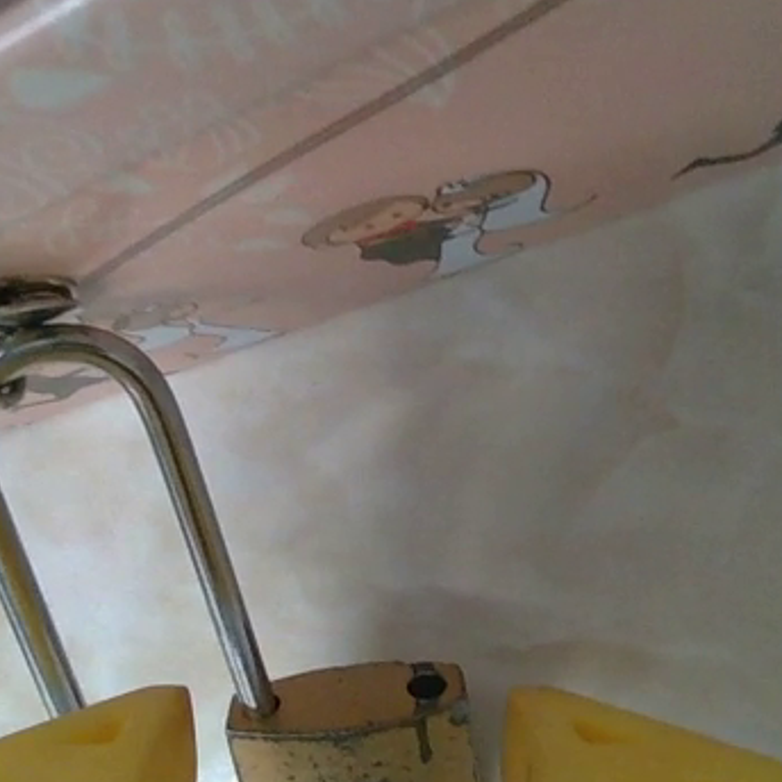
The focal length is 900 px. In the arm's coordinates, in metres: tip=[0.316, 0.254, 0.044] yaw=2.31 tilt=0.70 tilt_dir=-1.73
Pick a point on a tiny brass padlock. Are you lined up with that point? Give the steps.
Tiny brass padlock: at (355, 780)
Where the gripper would land, going straight down: (414, 694)
Gap right in the image ≈ -0.007 m
Gap up in the image ≈ -0.010 m
Image right, in the arm's axes = (cos(yaw), sin(yaw)) = (cos(2.31), sin(2.31)) = (-0.674, 0.739)
Image up, in the arm's axes = (-sin(yaw), cos(yaw)) = (-0.739, -0.674)
Move = gap right · image right + gap up · image up = -0.007 · (-0.674, 0.739) + (-0.010) · (-0.739, -0.674) = (0.012, 0.002) m
Goal = tip + move = (0.316, 0.254) + (0.012, 0.002) = (0.328, 0.256) m
Distance to move = √(0.012² + 0.002²) = 0.012 m
Lined up (within 0.02 m)? 0.012 < 0.02, so yes
